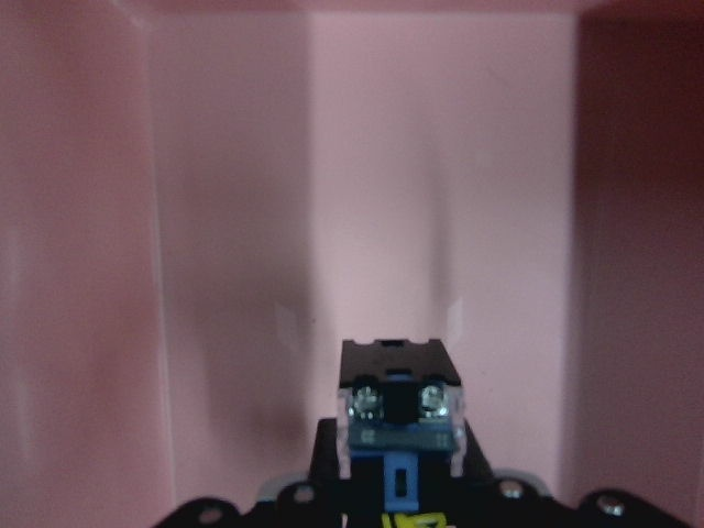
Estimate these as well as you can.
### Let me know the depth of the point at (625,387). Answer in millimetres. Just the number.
204

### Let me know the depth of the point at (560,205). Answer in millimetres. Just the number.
195

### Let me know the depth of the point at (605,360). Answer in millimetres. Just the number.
203

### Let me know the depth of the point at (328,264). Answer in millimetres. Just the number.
195

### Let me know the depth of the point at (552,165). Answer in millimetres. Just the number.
193

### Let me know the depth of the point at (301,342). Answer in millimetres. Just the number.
198

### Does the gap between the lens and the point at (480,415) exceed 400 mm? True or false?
False

